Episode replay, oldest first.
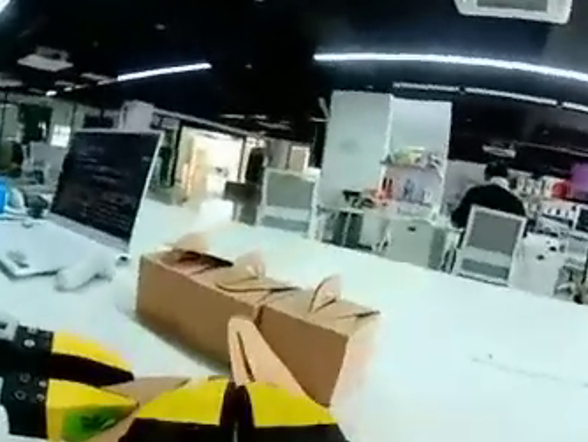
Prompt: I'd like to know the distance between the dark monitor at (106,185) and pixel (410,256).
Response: 2.88 m

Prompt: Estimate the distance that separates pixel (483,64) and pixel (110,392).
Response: 4.38 m

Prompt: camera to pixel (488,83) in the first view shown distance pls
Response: 4.33 m

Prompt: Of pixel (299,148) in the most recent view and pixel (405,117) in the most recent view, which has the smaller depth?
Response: pixel (405,117) in the most recent view

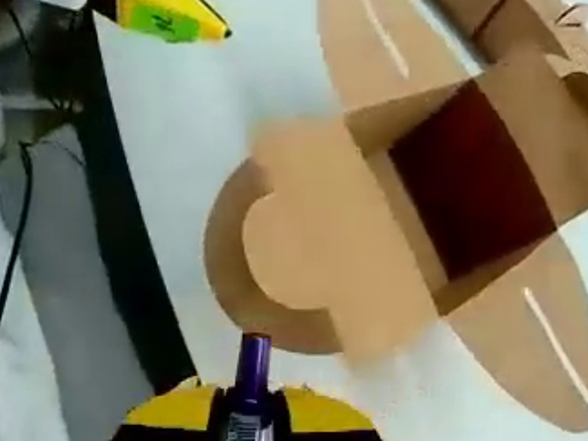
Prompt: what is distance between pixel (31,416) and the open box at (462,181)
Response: 0.36 m

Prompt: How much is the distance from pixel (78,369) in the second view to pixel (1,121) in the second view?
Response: 0.30 m

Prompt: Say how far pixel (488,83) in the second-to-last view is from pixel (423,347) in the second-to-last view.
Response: 5.00 m

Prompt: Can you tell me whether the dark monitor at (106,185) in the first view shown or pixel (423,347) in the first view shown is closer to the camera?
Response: pixel (423,347) in the first view shown

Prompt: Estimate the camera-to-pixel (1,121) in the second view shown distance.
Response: 0.33 m

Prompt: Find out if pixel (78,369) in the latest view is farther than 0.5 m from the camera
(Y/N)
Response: N

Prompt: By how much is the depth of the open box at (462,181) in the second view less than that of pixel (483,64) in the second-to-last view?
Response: 3.24 m

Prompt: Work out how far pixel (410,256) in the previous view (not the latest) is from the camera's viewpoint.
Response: 3.18 m

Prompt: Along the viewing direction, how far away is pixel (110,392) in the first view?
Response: 0.16 m

